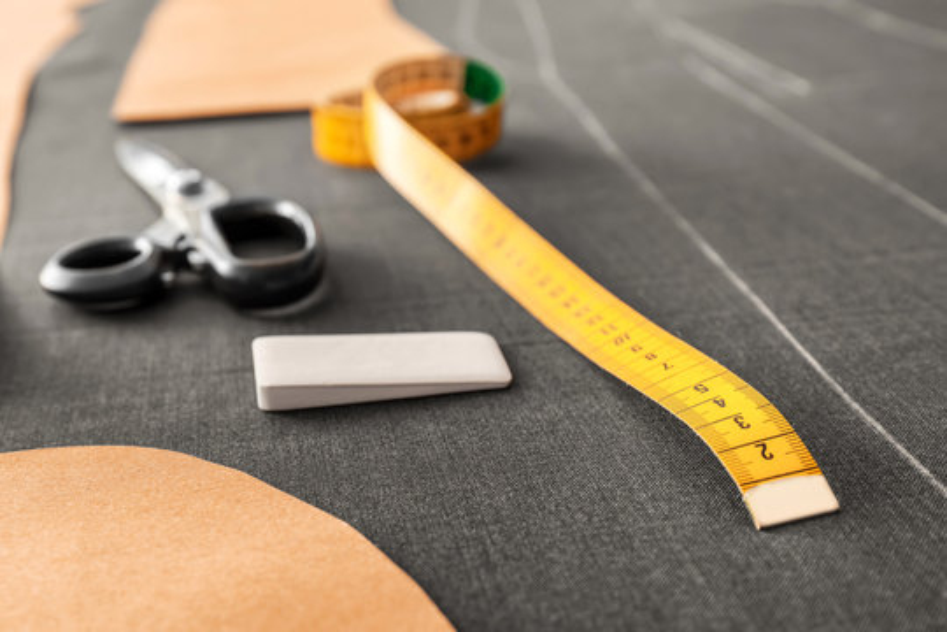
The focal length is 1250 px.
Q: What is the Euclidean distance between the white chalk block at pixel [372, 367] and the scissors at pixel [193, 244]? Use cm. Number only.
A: 8.7
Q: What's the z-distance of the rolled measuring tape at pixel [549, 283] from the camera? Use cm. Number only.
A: 42.2
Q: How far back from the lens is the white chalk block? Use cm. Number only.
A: 37.4
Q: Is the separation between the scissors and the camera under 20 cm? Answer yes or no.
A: no
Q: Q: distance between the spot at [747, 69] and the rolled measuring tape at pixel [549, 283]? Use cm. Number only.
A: 25.4
